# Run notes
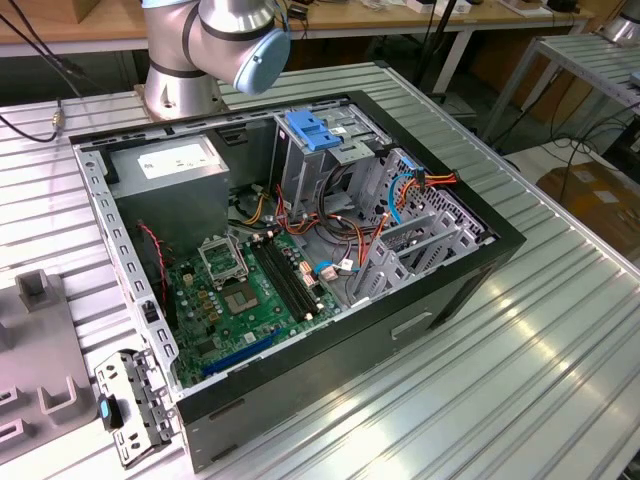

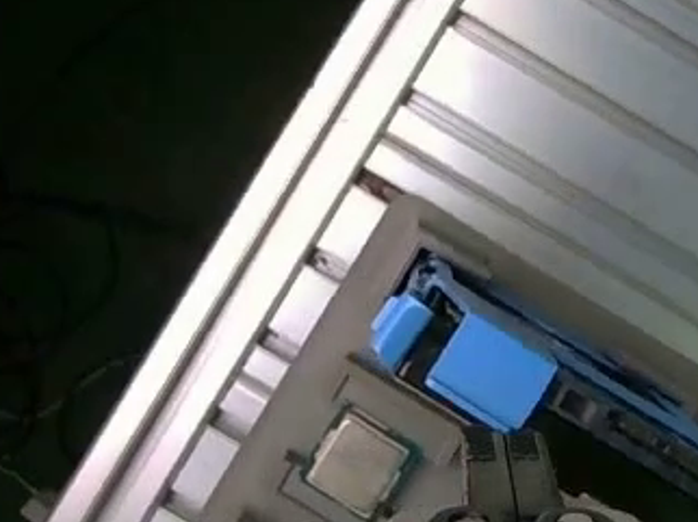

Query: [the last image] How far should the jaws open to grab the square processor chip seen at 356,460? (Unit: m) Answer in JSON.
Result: {"result_m": 0.035}
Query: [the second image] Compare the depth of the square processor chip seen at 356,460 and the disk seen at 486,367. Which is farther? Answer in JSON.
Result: {"result": "square processor chip"}
